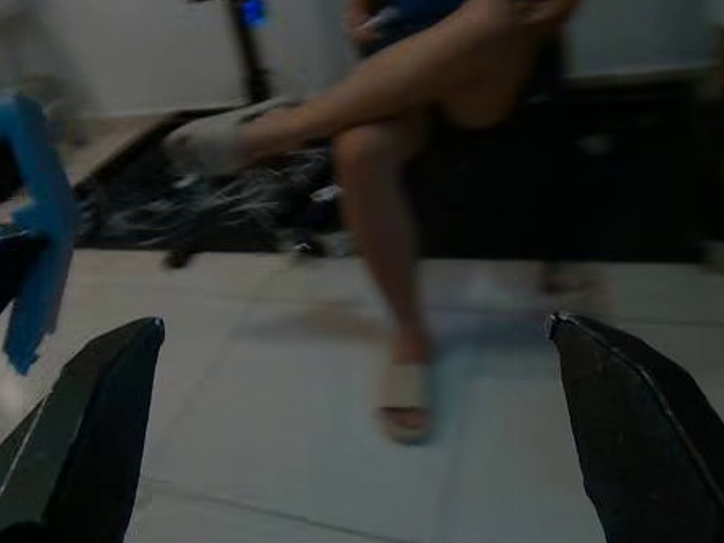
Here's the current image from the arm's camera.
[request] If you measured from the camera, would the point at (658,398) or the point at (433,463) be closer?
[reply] The point at (658,398).
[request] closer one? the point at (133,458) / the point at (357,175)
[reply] The point at (133,458).
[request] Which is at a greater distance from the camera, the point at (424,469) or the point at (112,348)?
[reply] The point at (424,469).
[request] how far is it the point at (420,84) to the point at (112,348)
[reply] 982 mm.
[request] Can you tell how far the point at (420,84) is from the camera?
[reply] 1022 mm.
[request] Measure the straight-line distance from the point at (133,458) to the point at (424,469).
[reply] 1069 mm.
